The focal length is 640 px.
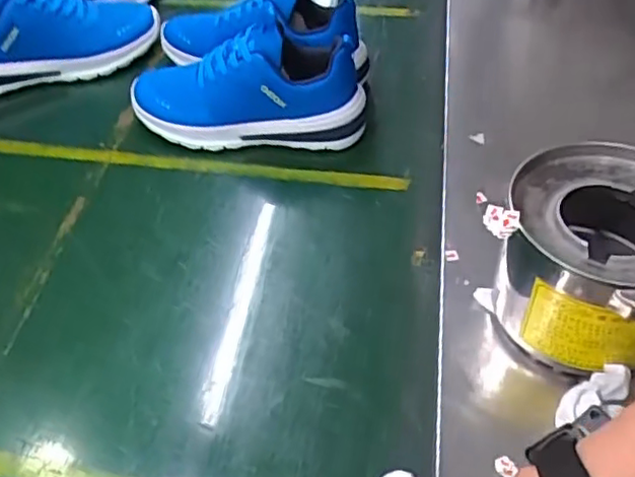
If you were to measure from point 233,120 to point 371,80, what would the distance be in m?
0.202

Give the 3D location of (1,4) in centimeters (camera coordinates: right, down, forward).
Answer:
(-35.8, -26.5, 72.6)

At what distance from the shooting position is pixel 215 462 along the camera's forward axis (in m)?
0.480

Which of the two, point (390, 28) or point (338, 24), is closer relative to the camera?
point (338, 24)

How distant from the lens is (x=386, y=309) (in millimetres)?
568

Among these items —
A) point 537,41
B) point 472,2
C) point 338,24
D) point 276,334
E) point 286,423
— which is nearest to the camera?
point 286,423

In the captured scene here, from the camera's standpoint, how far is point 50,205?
2.184 feet

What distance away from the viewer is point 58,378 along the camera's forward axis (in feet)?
1.713

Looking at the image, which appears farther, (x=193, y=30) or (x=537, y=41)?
(x=537, y=41)

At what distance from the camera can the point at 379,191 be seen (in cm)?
66.3

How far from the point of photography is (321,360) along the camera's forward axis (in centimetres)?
52.9

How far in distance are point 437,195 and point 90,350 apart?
0.359 metres

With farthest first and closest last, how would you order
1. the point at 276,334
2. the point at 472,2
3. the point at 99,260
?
the point at 472,2 > the point at 99,260 > the point at 276,334

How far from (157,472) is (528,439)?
0.270 metres

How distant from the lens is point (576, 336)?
0.439 m

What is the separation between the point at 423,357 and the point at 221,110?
331 millimetres

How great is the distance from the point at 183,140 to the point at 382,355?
33.2 cm

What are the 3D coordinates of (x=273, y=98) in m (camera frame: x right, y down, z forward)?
(-0.045, -0.143, 0.659)

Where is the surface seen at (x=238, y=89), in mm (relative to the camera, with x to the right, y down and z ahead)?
(-81, -152, 658)

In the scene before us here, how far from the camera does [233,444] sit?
1.606ft

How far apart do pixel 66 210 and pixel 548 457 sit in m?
0.517

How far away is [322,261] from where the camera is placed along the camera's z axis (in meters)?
0.602
